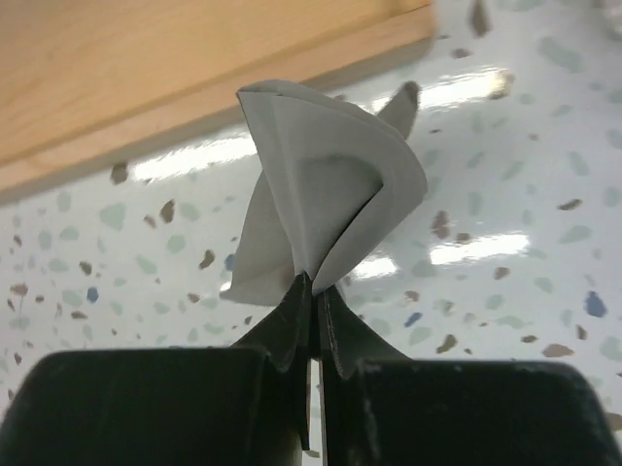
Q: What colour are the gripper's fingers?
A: Black
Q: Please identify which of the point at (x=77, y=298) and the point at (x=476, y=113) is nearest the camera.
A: point at (x=476, y=113)
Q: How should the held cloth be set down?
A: Lower it gently, then release
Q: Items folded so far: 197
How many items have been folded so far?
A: 197 items
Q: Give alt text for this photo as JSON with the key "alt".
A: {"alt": "A black gripper holding a piece of grey fabric above a speckled surface"}
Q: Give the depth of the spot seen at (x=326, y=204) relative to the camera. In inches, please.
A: 5.3
